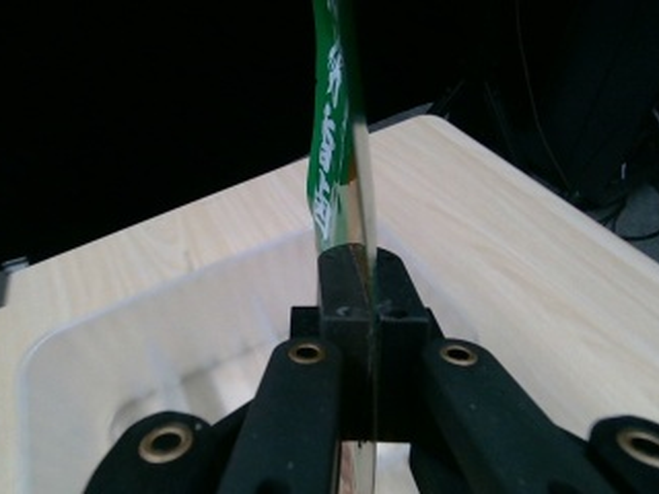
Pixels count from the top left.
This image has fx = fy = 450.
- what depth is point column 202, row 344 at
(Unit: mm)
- Seen from the camera, point column 202, row 344 lies at a depth of 323 mm.
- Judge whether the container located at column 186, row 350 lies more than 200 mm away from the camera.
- Yes.
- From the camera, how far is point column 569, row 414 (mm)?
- The range from the camera to point column 569, row 414 is 308 mm.
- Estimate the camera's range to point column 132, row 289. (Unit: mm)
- The estimated depth of point column 132, row 289 from the camera is 392 mm.
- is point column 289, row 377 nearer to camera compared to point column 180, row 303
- Yes.
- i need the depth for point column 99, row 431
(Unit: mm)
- In this image, the depth of point column 99, row 431 is roughly 301 mm.
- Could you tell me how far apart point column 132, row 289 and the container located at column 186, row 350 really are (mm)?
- The segment joining point column 132, row 289 and the container located at column 186, row 350 has a length of 109 mm.
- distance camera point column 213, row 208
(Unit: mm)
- Point column 213, row 208 is at a depth of 460 mm.
